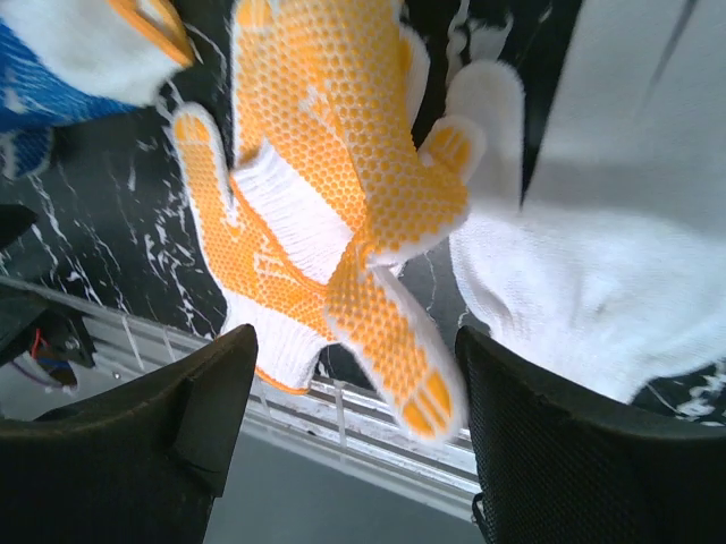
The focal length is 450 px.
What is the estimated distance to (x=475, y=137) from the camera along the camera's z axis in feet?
0.57

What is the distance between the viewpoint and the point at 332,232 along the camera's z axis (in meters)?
0.21

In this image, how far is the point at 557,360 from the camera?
20.3 centimetres

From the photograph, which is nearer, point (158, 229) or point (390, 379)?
point (390, 379)

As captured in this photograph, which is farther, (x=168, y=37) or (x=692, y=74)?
(x=168, y=37)

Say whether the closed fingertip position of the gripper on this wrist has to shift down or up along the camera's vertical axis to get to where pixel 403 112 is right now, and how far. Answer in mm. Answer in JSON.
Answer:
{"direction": "up", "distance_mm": 75}

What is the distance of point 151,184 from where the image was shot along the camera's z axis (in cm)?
28.1

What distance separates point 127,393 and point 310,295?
0.564ft

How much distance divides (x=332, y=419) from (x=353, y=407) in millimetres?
28

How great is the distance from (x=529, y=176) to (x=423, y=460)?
0.21 meters

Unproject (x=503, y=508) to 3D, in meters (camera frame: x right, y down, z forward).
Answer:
(0.032, 0.054, 0.102)

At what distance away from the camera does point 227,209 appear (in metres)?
0.26

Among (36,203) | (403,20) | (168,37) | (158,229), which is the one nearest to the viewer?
(403,20)

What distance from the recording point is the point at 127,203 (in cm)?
30.2

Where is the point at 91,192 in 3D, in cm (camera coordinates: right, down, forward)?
(-19.4, -6.0, 31.3)

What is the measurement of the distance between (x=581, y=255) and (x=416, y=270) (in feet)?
0.25

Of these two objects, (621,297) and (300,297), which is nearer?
(621,297)

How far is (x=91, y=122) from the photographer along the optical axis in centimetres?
27.8

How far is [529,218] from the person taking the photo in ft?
0.60

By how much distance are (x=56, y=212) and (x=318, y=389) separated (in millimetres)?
250

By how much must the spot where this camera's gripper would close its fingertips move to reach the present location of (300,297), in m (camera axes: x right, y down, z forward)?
(-0.035, -0.007, 0.113)

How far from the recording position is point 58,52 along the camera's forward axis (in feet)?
0.65

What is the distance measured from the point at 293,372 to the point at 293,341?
0.02m

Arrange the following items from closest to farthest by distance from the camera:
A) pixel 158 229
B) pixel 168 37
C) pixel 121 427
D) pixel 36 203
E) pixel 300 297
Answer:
pixel 121 427 < pixel 168 37 < pixel 300 297 < pixel 158 229 < pixel 36 203

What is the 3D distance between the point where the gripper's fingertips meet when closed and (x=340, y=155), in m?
0.08

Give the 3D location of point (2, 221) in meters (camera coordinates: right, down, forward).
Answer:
(-0.214, -0.033, 0.260)

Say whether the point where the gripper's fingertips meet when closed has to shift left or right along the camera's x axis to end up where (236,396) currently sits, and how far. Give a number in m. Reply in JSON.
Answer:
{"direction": "left", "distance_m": 0.034}
